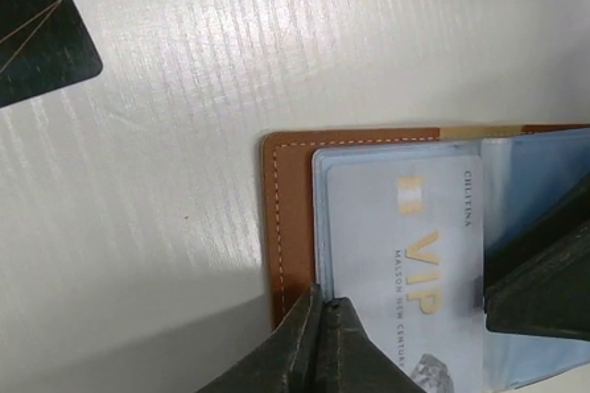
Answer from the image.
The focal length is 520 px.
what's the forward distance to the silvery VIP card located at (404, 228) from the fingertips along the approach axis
The along-axis distance from the fingertips to the silvery VIP card located at (404, 228) works out to 2.4 centimeters.

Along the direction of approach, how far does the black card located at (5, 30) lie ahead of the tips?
The approach-axis offset between the TCP and the black card located at (5, 30) is 2.2 centimeters.

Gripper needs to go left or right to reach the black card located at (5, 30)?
To bring the tool in line with the black card located at (5, 30), nudge it left.

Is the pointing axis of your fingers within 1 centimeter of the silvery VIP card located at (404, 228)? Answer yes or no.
no

